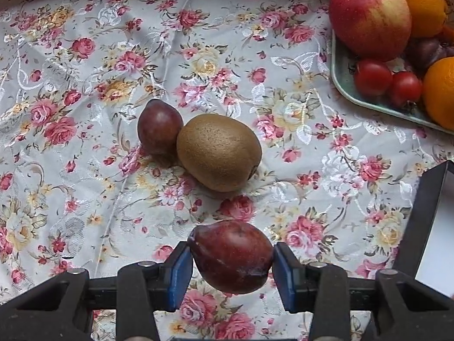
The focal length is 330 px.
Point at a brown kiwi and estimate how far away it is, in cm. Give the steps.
Pixel: (218, 148)
Edges: (187, 123), (250, 177)
Size in pixels = √((250 − 187)² + (177 − 123)²) = 83 px
True size ≈ 5.4 cm
Depth = focal length × true size / size in pixels = 330 × 5.4 / 83 = 21.5 cm
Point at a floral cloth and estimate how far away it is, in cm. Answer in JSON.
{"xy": [40, 15], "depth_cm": 27.1}
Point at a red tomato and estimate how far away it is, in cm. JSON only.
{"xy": [373, 75], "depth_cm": 24.2}
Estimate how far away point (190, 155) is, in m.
0.20
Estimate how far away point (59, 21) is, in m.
0.27
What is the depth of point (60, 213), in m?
0.22
